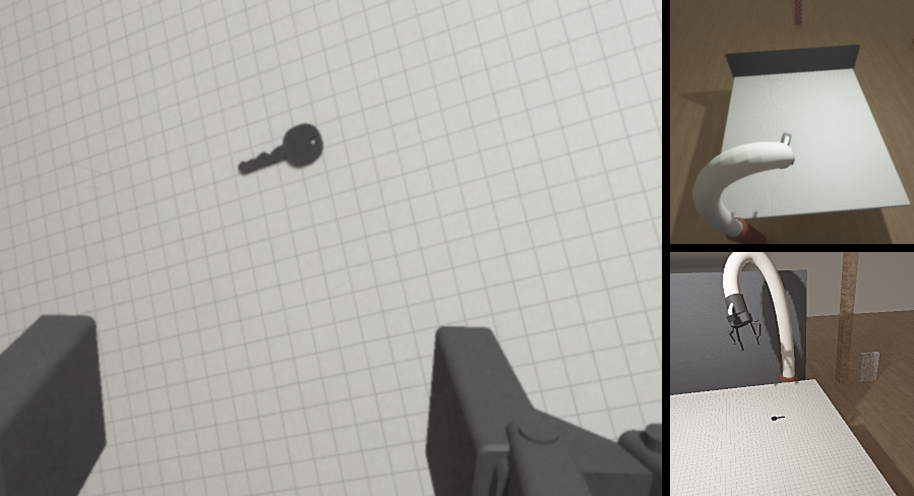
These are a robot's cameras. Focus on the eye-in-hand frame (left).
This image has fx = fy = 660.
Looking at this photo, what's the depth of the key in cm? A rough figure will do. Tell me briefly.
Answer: It's 39 centimeters away.
